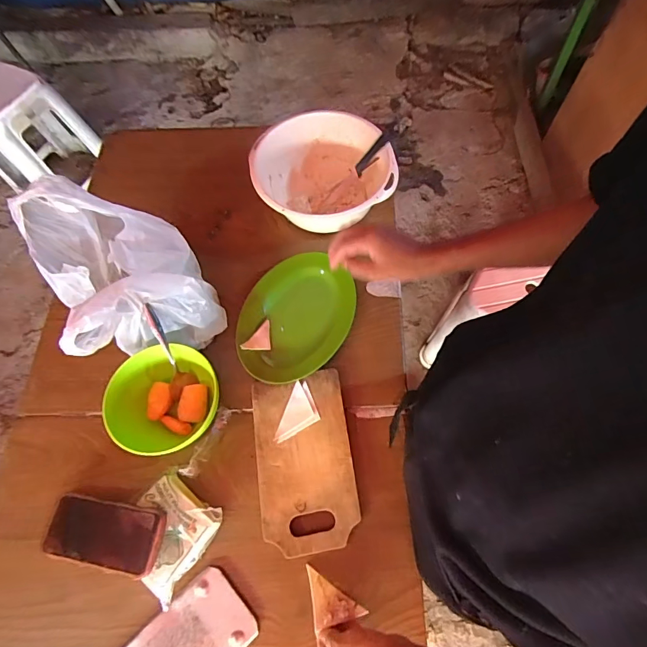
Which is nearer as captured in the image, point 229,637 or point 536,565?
point 536,565

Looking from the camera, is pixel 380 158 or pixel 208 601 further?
pixel 380 158

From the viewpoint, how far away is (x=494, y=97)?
197.0 centimetres

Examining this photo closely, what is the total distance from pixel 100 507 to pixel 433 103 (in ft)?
6.982

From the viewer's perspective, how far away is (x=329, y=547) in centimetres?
57.1

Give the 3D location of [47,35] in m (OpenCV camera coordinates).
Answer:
(-1.322, -1.393, 2.121)

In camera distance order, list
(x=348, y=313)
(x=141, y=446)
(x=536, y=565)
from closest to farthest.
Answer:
(x=536, y=565)
(x=141, y=446)
(x=348, y=313)

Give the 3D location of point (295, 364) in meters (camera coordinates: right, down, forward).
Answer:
(-0.041, 0.065, 0.686)

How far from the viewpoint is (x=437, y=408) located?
1.244ft

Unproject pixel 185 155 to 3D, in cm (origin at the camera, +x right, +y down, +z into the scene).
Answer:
(-27.5, -34.2, 86.9)

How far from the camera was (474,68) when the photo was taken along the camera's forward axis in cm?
211.2

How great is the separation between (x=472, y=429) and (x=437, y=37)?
239.5 cm

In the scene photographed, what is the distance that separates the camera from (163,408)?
64.9cm

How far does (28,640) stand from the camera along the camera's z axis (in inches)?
22.56

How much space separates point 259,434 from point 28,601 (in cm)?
35.4

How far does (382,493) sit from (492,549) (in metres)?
0.303

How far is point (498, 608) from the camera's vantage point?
330 mm

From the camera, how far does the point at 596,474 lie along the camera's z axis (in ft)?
0.669

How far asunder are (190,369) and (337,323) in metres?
0.244

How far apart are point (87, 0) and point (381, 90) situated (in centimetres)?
147.1

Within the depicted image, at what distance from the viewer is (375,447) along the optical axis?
63.1 cm

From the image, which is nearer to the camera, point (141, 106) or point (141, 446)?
point (141, 446)

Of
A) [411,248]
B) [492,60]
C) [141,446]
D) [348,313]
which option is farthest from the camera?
[492,60]
